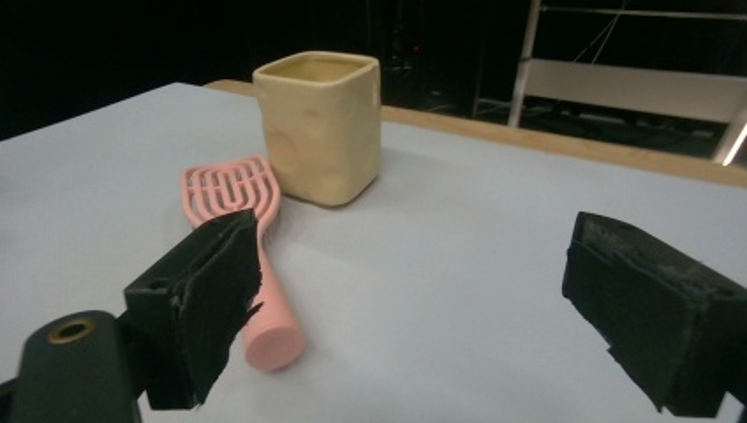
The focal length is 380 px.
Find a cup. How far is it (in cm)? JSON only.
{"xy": [318, 87], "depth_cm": 26.8}
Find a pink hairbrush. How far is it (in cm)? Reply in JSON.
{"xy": [235, 185], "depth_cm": 31.0}
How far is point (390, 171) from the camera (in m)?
0.384
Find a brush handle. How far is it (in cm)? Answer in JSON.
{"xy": [273, 332], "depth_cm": 19.1}
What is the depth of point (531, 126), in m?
1.863
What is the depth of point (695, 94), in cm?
132.9
